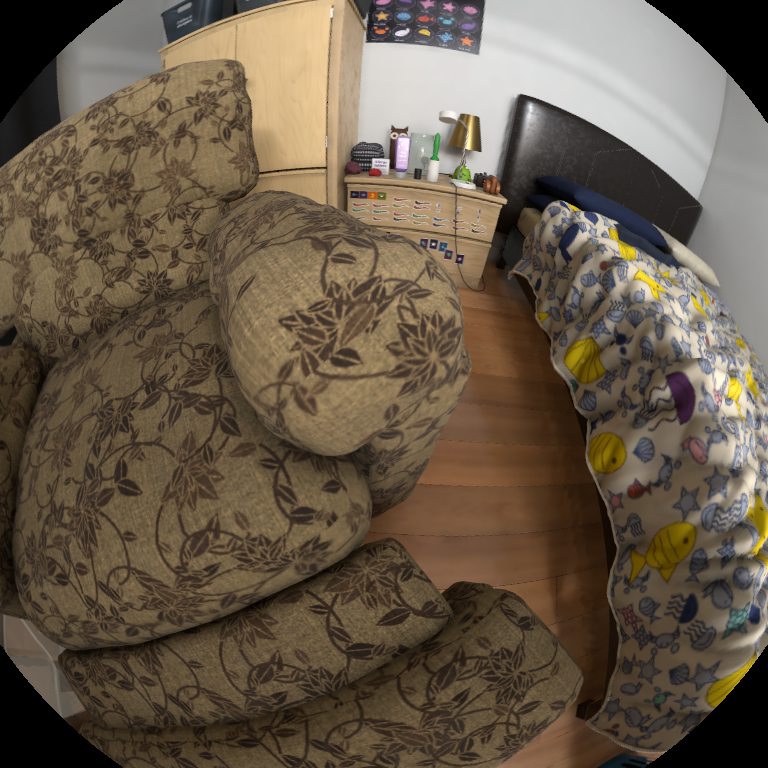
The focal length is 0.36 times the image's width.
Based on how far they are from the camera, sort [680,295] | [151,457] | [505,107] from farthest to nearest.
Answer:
[505,107]
[680,295]
[151,457]

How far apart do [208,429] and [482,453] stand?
72.7cm

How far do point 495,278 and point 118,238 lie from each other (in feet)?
5.45

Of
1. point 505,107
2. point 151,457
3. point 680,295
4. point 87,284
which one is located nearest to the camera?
point 151,457

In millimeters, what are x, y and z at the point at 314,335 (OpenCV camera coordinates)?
(-42, -30, 166)

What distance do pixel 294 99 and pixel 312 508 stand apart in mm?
1260

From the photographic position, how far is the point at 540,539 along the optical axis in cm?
60.6

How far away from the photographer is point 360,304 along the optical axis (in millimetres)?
171

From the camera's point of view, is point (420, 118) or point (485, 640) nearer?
point (485, 640)

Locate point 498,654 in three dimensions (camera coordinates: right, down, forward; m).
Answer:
(0.109, 0.258, 0.160)

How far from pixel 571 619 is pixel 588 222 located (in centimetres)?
121.6

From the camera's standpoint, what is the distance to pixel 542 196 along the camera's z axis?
3.332ft

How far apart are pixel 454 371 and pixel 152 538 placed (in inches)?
12.24

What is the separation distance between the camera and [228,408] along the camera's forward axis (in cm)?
25.9

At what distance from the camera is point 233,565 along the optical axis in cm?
18.4

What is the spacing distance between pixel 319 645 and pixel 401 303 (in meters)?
0.31

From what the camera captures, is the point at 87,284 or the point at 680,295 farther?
the point at 680,295

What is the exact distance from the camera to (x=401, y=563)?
24.3cm

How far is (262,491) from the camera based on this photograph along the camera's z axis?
0.21m

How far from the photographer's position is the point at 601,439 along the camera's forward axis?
0.51 metres

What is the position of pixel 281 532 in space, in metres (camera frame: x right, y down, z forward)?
(-0.087, 0.126, 0.203)

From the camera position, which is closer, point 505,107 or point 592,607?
point 592,607

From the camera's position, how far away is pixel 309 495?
0.739 feet
